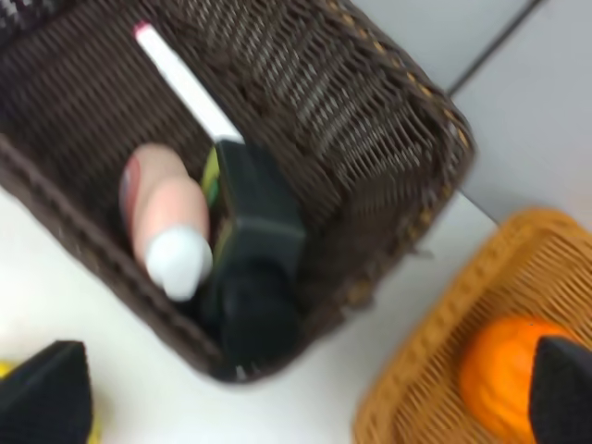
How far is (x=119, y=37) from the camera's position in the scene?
37.6 centimetres

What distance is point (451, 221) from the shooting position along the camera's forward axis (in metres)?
0.393

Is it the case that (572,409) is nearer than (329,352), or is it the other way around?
(572,409)

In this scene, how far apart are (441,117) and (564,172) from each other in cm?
8.6

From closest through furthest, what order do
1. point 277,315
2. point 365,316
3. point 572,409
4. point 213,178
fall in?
point 572,409 < point 277,315 < point 213,178 < point 365,316

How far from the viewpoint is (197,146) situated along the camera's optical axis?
367mm

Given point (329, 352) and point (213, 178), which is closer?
point (213, 178)

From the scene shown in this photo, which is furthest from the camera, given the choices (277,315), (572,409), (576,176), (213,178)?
(576,176)

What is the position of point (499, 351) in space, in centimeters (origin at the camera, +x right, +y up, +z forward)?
(11.2, -6.9, 30.7)

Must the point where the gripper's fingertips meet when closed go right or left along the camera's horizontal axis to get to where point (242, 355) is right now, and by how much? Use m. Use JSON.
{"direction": "left", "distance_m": 0.026}

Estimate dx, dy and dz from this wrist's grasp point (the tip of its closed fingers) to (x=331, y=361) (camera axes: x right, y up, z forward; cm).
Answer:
(1.8, -5.2, 22.3)

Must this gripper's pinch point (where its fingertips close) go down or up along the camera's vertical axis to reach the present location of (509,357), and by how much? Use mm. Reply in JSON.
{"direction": "down", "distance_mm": 40}

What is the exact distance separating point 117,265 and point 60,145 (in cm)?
15.2

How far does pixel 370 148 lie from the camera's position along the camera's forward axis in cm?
34.1

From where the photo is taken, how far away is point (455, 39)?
32.2 cm

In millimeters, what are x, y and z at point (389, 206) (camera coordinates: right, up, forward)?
(54, 11, 316)

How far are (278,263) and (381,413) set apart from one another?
0.310 feet

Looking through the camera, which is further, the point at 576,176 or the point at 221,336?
the point at 576,176

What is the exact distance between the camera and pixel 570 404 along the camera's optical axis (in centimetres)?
10.6

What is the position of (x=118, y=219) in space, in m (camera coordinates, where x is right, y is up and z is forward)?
(-0.107, 0.004, 0.341)

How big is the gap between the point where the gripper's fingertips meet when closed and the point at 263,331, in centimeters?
11.2

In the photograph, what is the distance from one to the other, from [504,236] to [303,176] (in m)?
0.131

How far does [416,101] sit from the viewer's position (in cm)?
30.0

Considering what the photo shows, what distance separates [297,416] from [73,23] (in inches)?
11.37

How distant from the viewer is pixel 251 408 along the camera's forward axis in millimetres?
324

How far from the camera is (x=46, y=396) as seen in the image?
0.097 meters

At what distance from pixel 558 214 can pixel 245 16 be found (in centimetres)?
22.1
